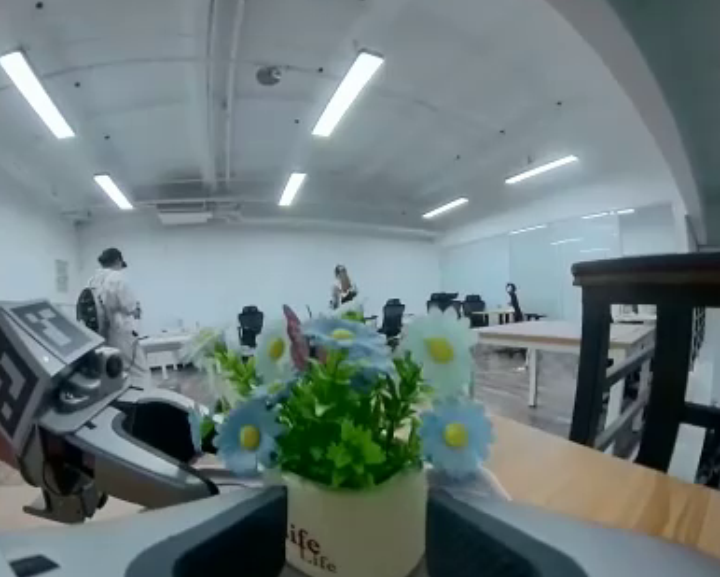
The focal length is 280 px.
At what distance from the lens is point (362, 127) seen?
397.8cm

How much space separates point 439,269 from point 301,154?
3.665 m

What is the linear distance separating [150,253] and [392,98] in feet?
15.730

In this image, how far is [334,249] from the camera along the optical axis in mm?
5736

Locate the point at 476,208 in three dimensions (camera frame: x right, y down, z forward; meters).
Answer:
(2.327, -1.676, 5.507)

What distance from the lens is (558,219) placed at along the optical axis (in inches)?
166.60

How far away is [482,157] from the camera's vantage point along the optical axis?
4820 millimetres

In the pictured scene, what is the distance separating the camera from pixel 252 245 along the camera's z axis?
5.313m

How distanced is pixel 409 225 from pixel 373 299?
1.751 metres

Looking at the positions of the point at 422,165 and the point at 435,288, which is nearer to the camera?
the point at 422,165

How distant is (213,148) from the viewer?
3700mm

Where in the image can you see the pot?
[355,529]

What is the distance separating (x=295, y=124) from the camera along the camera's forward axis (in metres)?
3.738

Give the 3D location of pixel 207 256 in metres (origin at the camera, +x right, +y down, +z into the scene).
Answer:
(-2.864, -0.679, 5.038)

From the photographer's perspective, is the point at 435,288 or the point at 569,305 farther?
the point at 435,288

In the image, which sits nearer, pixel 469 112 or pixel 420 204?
pixel 469 112

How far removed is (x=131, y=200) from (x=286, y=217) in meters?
2.707

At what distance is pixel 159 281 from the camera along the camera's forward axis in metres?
4.678
